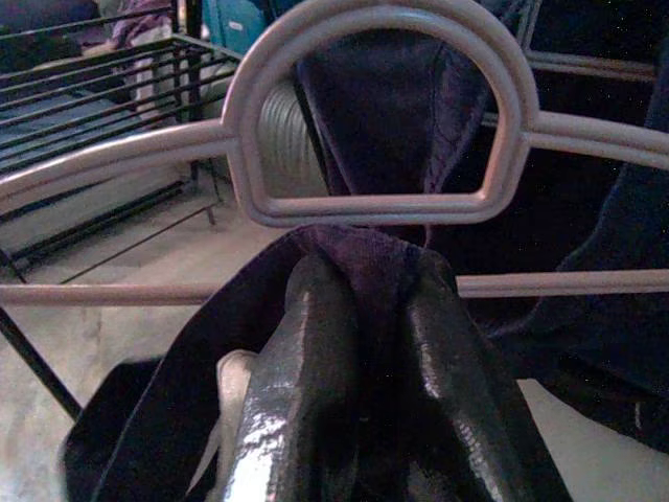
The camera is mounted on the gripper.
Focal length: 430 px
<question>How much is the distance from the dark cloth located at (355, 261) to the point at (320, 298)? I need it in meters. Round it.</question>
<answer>0.01m</answer>
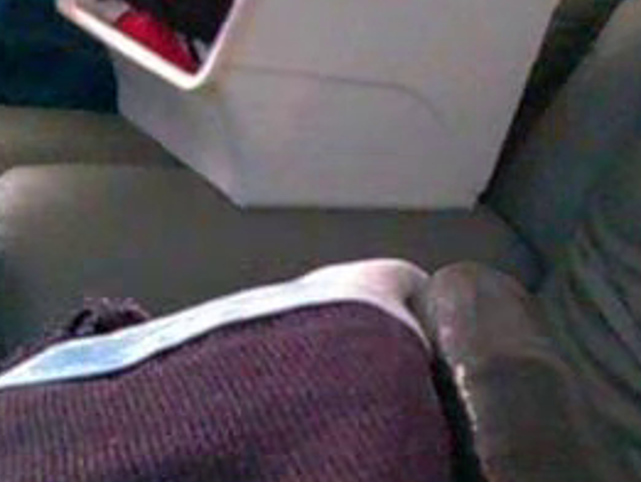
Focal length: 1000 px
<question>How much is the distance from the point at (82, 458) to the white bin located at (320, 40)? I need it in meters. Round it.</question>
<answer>0.76m</answer>
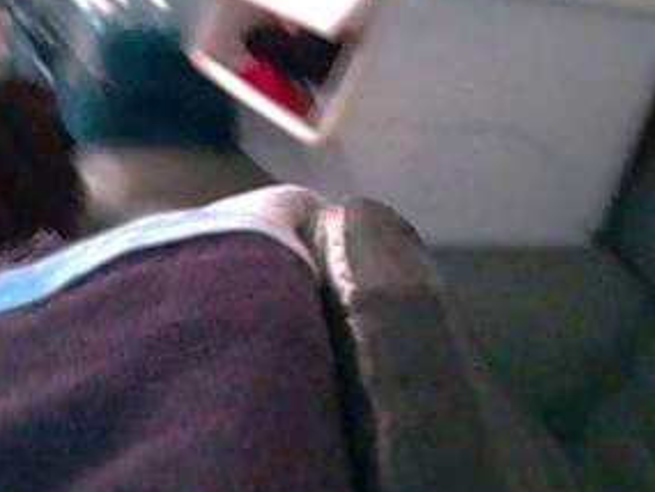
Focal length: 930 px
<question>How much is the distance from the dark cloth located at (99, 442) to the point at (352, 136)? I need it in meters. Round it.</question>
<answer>0.74m</answer>
